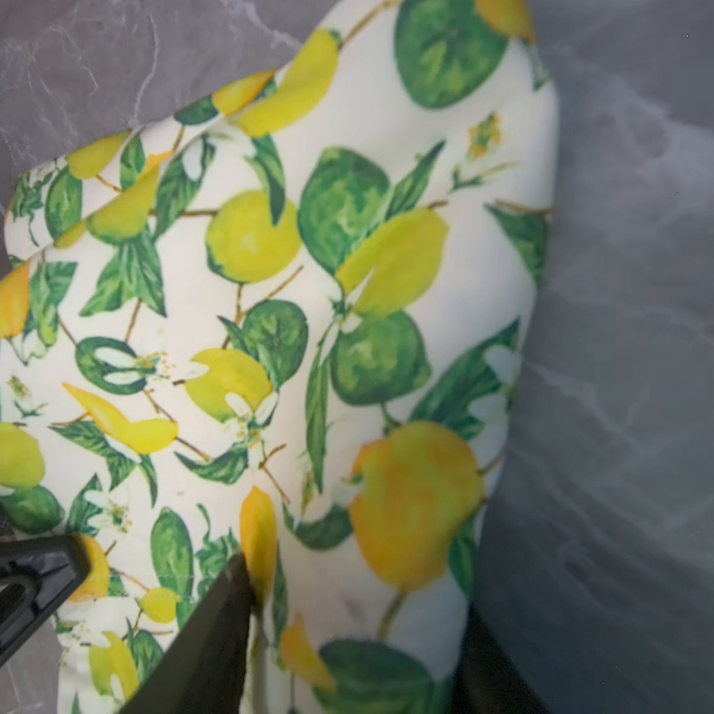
**Question:** What's the spacing between the jaw tips and the cloth @ <233, 368>? Round it. Spell it out.
**Answer:** two inches

